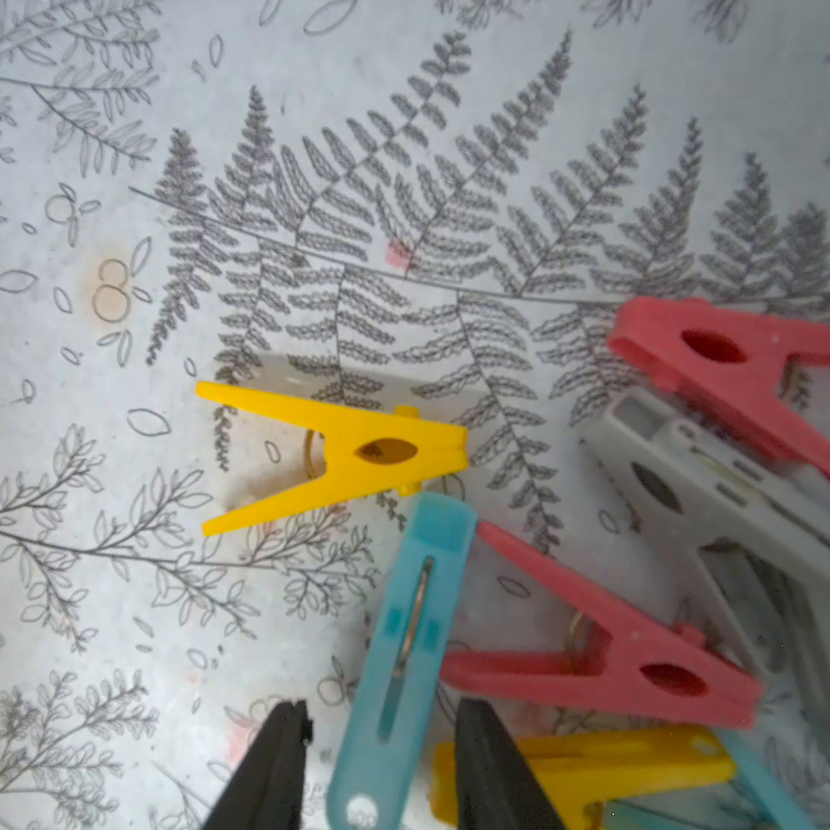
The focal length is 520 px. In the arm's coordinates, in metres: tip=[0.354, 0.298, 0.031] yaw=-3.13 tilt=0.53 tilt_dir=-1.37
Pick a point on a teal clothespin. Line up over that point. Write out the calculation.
Teal clothespin: at (407, 612)
Spot straight below the gripper: (382, 730)
Offset right in the picture ≈ 0.004 m
Offset up in the picture ≈ 0.020 m
Picture right, in the arm's axes = (cos(yaw), sin(yaw)) = (cos(-3.13), sin(-3.13)) = (-1.000, -0.012)
Picture up, in the arm's axes = (-sin(yaw), cos(yaw)) = (0.012, -1.000)
Move = offset right * picture right + offset up * picture up = 0.004 * (-1.000, -0.012) + 0.020 * (0.012, -1.000) = (-0.004, -0.020) m
New position = tip + move = (0.354, 0.298) + (-0.004, -0.020) = (0.350, 0.278) m
Distance to move = sqrt((-0.004)^2 + (-0.020)^2) = 0.02040 m
Already lined up (within 0.02 m)? 0.02040 >= 0.02, so no
